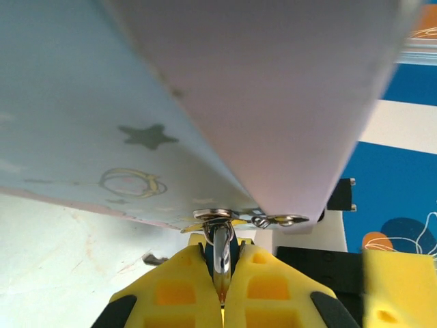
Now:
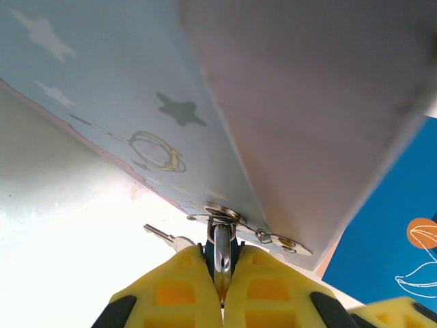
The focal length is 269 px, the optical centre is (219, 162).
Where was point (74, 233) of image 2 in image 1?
[33, 294]
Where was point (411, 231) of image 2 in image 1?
[366, 246]
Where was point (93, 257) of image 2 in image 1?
[53, 317]
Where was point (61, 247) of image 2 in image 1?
[19, 311]
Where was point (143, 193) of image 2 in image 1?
[101, 246]
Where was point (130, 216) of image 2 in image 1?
[89, 271]
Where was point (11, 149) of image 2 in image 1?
out of view
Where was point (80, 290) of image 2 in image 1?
out of view
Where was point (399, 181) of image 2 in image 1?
hidden
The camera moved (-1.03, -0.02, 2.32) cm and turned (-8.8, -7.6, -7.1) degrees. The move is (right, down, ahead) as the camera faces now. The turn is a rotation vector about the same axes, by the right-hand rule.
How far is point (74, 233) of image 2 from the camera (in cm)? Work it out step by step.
Match in image 1: (33, 294)
Lens distortion: small
Corrected for the turn = (33, 294) rotated by (8.8, 7.6, 7.1) degrees = (79, 220)
Shift in y = 220 - 233 = -13 px
Pixels from centre = 220 - 162 = 58 px
Depth = (focal length * move down - pixels from centre * move ahead) / shift = (269 * (-0.02) - 58 * 2.32) / (-13) = (-5.38 - 134.56) / (-13) = -139.94 / (-13) = 10.8 cm
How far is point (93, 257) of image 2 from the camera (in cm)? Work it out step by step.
Match in image 1: (53, 317)
Lens distortion: small
Corrected for the turn = (53, 317) rotated by (8.8, 7.6, 7.1) degrees = (94, 242)
Shift in y = 242 - 257 = -15 px
Pixels from centre = 242 - 162 = 80 px
Depth = (focal length * move down - pixels from centre * move ahead) / shift = (269 * (-0.02) - 80 * 2.32) / (-15) = (-5.38 - 185.6) / (-15) = -190.98 / (-15) = 12.7 cm
